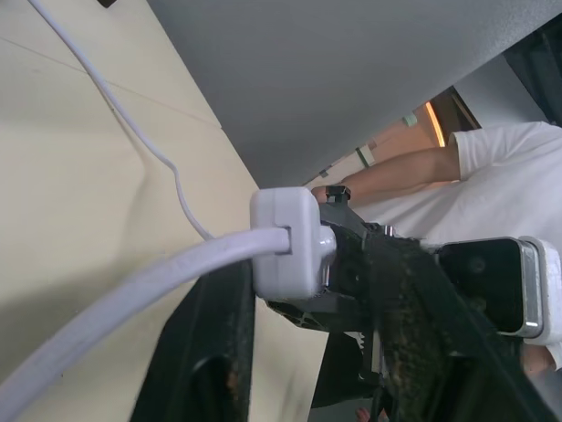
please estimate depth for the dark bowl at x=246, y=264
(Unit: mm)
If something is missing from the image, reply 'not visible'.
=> not visible
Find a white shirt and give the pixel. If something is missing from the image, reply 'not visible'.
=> x=501, y=182
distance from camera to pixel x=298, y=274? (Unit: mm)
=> 80 mm
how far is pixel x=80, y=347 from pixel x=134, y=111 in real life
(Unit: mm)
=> 348 mm
